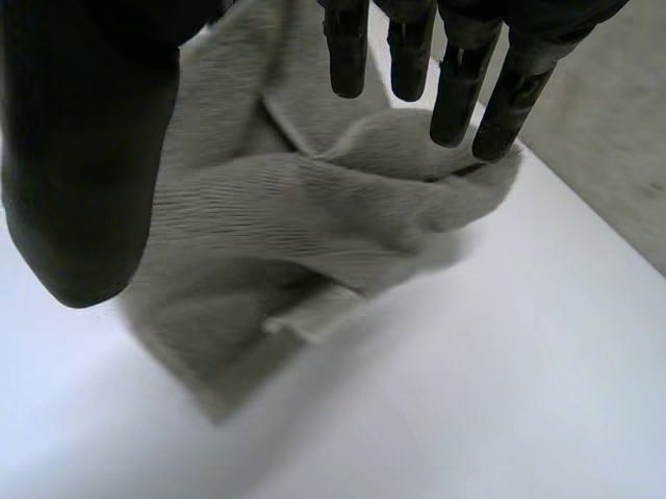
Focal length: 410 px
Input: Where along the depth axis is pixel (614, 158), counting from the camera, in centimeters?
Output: approximately 59 cm
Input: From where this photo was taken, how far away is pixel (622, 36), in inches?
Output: approximately 22 in
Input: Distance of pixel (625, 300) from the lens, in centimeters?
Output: approximately 48 cm
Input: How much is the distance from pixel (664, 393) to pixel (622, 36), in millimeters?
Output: approximately 463 mm
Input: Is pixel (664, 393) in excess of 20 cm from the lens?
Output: yes
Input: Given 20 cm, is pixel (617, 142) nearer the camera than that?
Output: no
